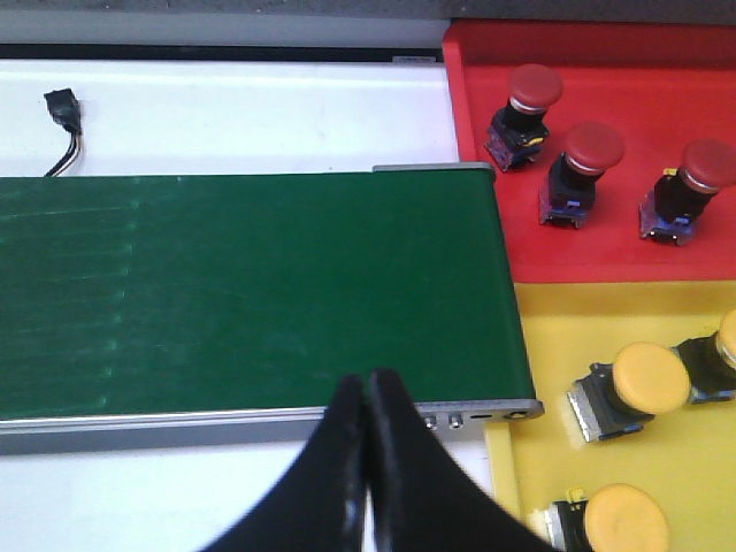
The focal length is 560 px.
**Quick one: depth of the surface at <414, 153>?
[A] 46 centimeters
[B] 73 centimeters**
[A]

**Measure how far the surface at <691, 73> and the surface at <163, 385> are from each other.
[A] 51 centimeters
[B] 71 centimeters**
[A]

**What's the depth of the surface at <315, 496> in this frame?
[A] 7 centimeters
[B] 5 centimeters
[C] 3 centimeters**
[A]

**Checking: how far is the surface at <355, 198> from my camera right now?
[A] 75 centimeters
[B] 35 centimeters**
[B]

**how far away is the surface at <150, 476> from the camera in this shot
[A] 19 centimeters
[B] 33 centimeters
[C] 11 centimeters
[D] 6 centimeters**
[B]

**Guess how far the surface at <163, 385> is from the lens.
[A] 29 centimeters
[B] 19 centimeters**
[A]

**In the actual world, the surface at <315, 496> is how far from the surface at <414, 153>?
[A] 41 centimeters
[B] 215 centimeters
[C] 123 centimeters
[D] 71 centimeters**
[A]

